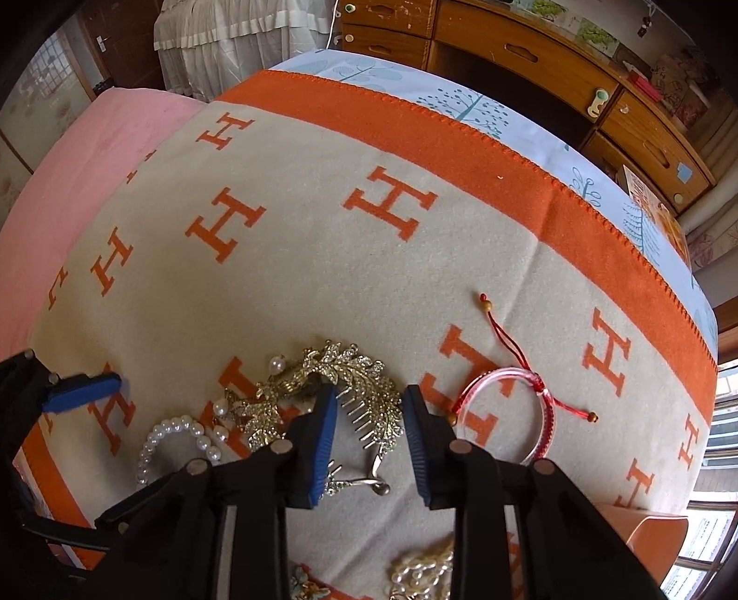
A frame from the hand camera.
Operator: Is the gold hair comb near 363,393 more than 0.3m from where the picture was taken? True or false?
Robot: False
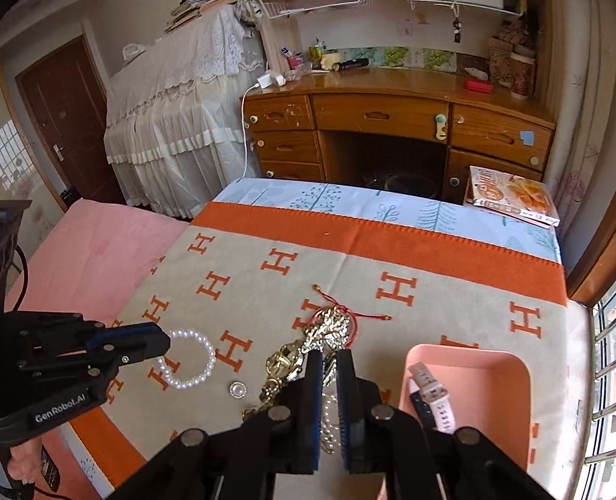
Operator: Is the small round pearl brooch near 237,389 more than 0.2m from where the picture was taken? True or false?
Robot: True
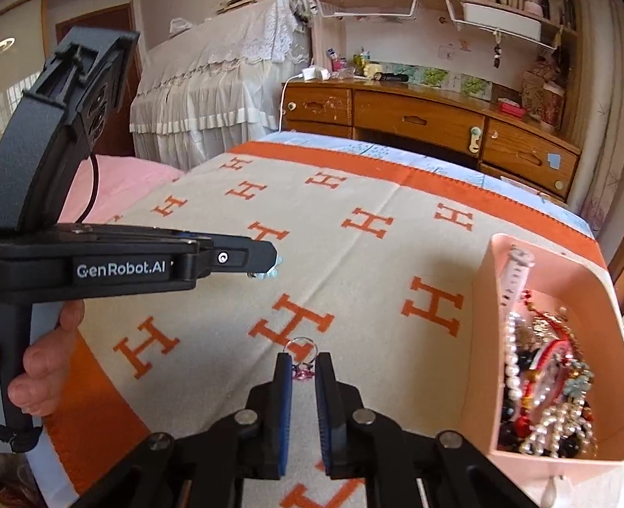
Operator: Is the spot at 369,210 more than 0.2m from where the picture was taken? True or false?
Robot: True
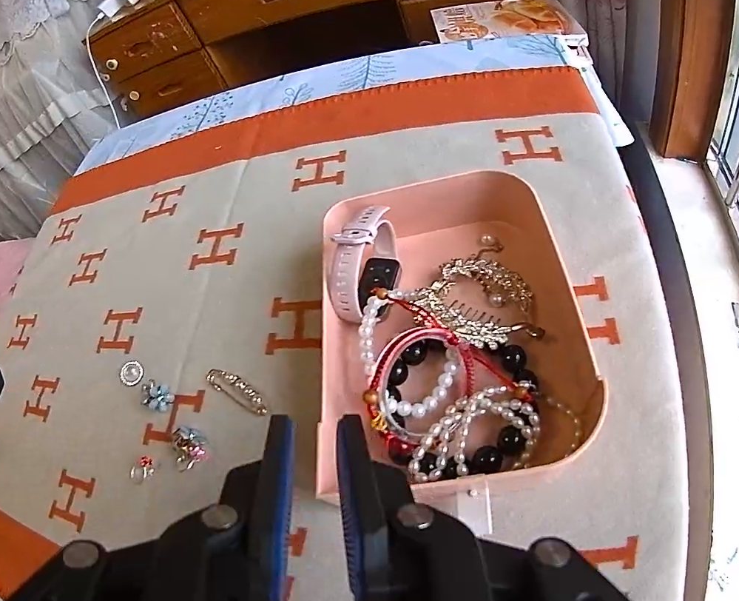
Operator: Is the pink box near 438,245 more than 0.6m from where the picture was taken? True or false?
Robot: False
